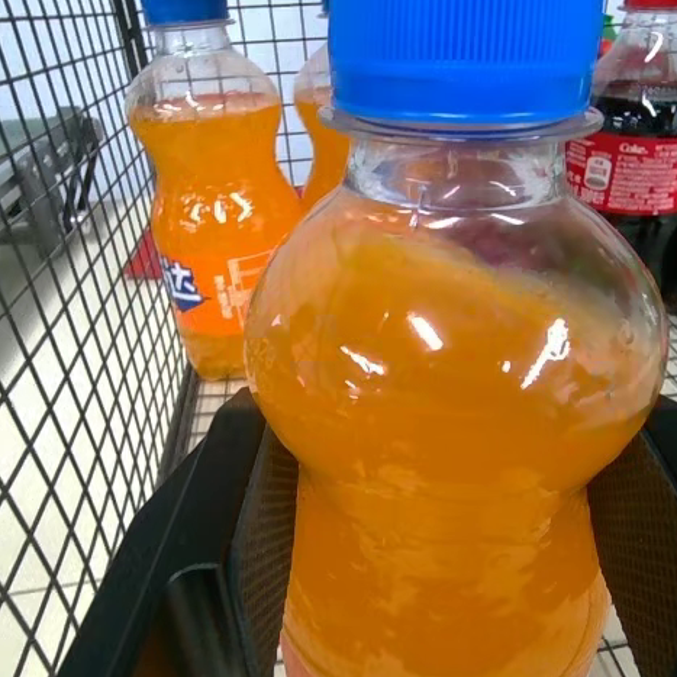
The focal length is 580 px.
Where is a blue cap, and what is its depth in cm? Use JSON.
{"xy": [419, 55], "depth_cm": 5.7}
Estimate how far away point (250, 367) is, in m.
0.076
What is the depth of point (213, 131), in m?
0.231
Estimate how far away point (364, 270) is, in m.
0.067
